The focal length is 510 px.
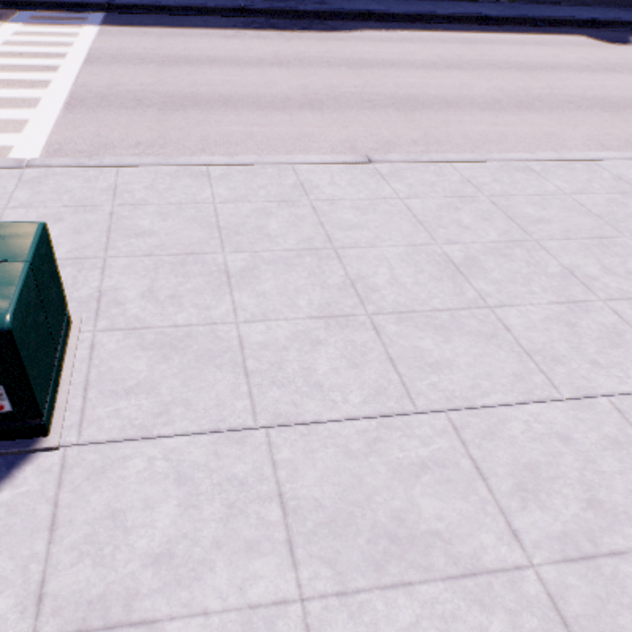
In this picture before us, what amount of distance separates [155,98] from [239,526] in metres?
10.2

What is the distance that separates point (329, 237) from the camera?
6.05 metres

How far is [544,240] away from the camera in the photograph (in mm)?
6505

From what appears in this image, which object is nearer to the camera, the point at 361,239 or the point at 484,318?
the point at 484,318

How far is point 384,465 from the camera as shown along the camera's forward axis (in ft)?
11.5

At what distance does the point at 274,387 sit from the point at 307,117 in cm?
802

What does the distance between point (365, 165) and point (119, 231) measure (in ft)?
13.1

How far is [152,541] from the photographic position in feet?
9.28

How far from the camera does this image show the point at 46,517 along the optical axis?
2.85 m

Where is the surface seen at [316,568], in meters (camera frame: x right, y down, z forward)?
(0.00, 1.47, 2.84)

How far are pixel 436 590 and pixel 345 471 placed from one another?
2.97ft

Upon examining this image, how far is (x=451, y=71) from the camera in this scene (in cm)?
1493

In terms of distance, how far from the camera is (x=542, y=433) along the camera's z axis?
393cm

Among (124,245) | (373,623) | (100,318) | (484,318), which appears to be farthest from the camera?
(124,245)

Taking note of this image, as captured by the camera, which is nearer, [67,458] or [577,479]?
[67,458]

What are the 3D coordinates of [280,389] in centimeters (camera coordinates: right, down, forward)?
(-29, 59, 395)

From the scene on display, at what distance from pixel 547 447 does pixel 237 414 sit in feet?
7.50

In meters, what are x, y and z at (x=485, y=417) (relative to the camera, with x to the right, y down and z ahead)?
(1.29, 0.80, 3.99)

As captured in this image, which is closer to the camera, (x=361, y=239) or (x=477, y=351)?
(x=477, y=351)

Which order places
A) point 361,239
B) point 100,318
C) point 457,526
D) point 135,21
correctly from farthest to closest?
point 135,21 → point 361,239 → point 100,318 → point 457,526

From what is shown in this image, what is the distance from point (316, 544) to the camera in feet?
9.71

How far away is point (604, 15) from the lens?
25303 millimetres

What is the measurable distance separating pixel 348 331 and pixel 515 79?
508 inches
